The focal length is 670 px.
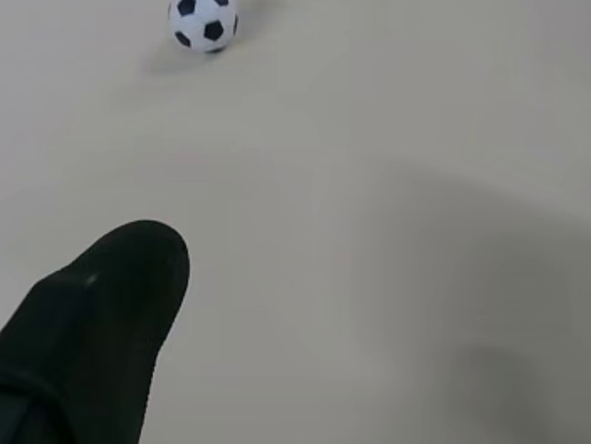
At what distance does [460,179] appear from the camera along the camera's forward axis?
163 mm

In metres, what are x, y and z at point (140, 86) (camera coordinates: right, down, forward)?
(-0.058, -0.051, 0.254)

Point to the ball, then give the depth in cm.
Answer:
(202, 15), 25.0 cm

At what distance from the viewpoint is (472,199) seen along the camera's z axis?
0.16 metres

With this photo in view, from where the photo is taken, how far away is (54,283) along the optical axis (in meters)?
0.08

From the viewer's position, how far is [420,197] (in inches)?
6.44

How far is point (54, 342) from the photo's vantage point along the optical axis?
2.70 inches

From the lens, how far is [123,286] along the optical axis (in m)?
0.08

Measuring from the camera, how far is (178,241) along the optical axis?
0.10m

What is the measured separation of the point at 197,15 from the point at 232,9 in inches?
0.52

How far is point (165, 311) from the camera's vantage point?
0.10 meters

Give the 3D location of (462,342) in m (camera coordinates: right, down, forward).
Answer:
(0.033, 0.024, 0.128)
